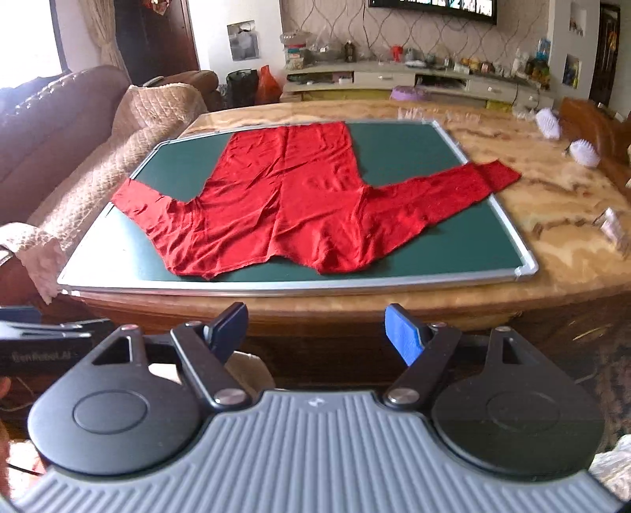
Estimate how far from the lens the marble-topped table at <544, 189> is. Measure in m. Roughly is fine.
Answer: 0.56 m
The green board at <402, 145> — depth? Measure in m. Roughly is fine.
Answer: 0.69 m
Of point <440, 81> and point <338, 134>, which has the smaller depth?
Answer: point <338, 134>
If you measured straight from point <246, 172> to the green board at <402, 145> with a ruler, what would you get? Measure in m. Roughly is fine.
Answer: 0.38 m
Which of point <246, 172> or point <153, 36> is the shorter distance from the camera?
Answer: point <246, 172>
